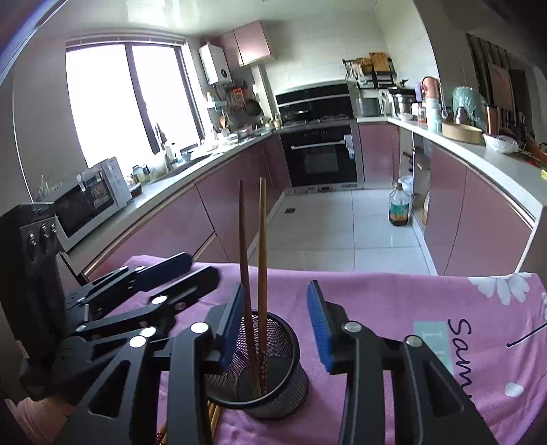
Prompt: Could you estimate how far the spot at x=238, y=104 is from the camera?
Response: 7.3 ft

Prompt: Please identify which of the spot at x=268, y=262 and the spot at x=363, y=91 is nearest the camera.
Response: The spot at x=268, y=262

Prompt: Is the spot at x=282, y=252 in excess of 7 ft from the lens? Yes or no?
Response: No

